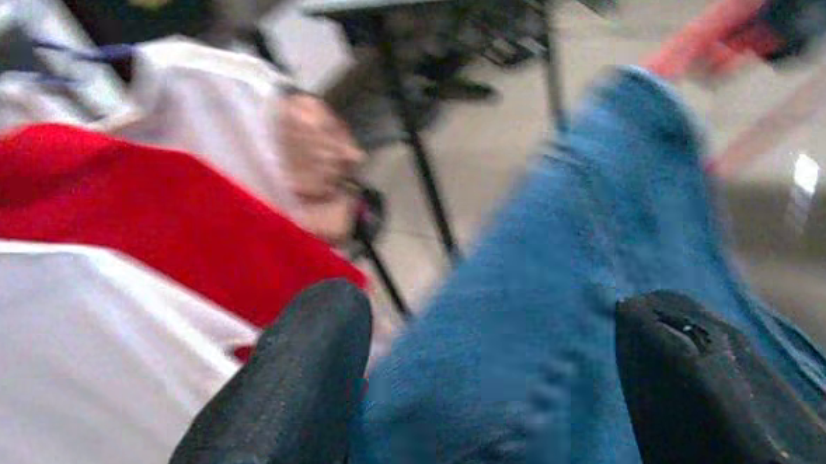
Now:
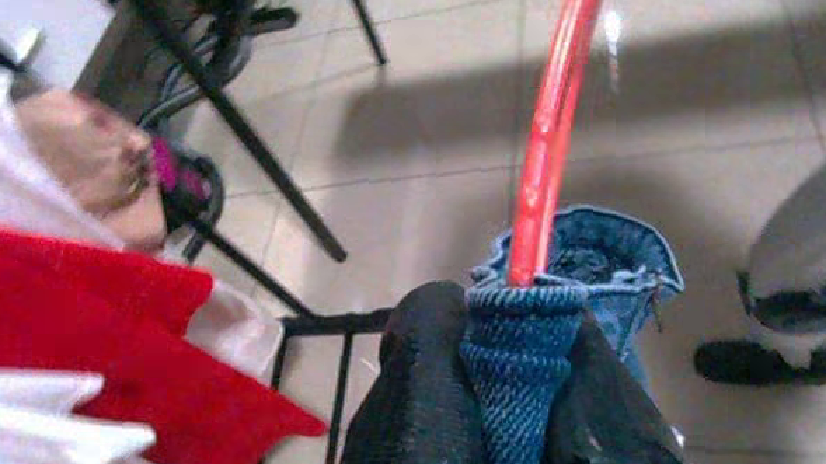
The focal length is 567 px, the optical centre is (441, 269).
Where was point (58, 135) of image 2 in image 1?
[298, 129]
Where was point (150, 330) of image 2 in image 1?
hidden
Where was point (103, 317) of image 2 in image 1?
[276, 282]
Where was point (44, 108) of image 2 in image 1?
[298, 106]
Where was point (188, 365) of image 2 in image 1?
hidden
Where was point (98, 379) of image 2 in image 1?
[255, 332]
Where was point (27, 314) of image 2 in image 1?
[227, 259]
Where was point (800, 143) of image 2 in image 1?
out of view
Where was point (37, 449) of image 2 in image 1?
[196, 367]
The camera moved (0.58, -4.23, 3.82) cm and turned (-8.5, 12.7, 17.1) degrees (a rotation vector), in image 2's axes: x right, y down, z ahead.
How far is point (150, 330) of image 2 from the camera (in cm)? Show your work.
Match in image 1: hidden, so can't triangulate
Estimated depth ~ 54.9 cm
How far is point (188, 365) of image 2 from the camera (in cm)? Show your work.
Match in image 1: hidden, so can't triangulate
Estimated depth ~ 61.1 cm
